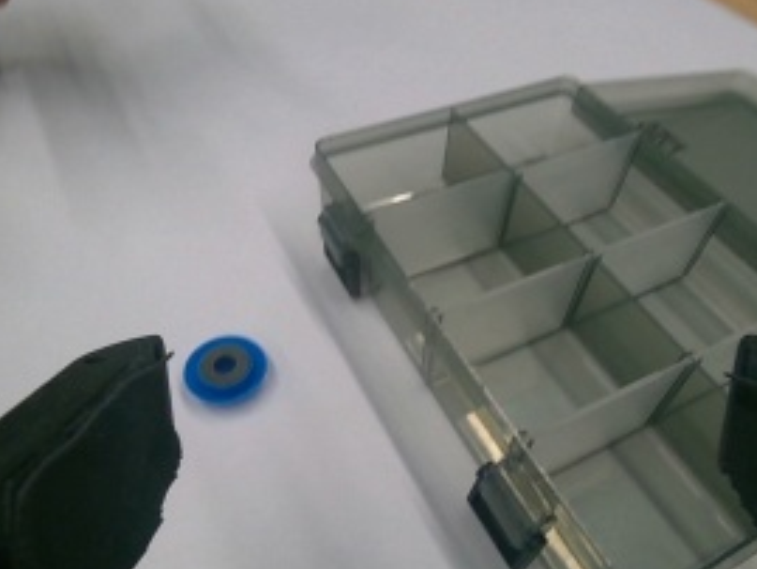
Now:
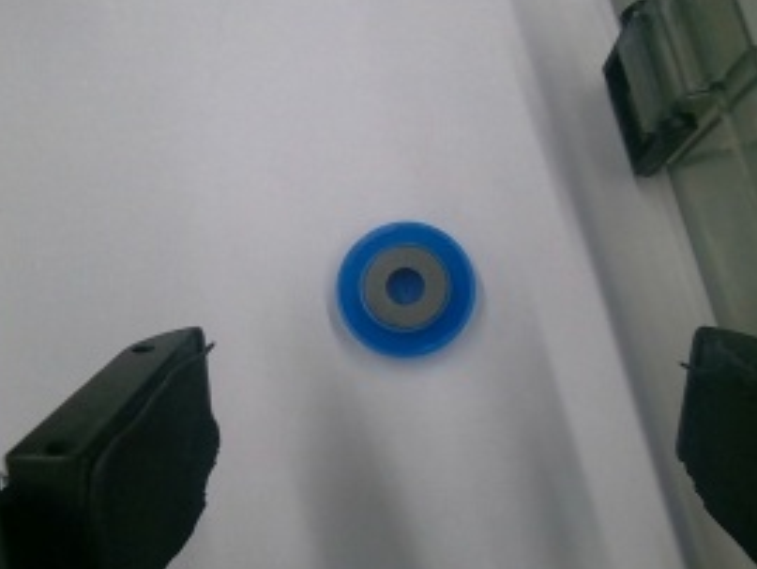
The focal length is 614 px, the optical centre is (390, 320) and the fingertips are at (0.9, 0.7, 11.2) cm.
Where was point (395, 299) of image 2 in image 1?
[219, 372]
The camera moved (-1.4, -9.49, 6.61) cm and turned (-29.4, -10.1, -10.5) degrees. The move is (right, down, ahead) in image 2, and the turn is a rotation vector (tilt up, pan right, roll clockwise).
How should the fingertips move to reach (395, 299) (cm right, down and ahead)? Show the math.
In image 1: (219, 372)
Lens distortion: small
With the camera's turn undone = (219, 372) rotated by (29.4, 10.1, 10.5) degrees = (345, 19)
Shift in y = 19 - 299 = -280 px
Pixels from centre = 19 - 320 = -301 px
Depth = (focal length * move down - pixels from centre * move ahead) / shift = (614 * (-9.49) - (-301) * 6.61) / (-280) = (-5826.86 - (-1989.61)) / (-280) = -3837.25 / (-280) = 13.7 cm
Right of the camera = (x - centre x) * depth / focal length = (395 - 390) * 13.7 / 614 = 0.1 cm
Down from the camera = (y - centre y) * depth / focal length = (299 - 320) * 13.7 / 614 = -0.5 cm
Offset = (right, down, depth) - fingertips = (0.1, -0.5, 13.7) - (0.9, 0.7, 11.2) = (-0.8, -1.2, 2.5) cm
Between the fingers? no
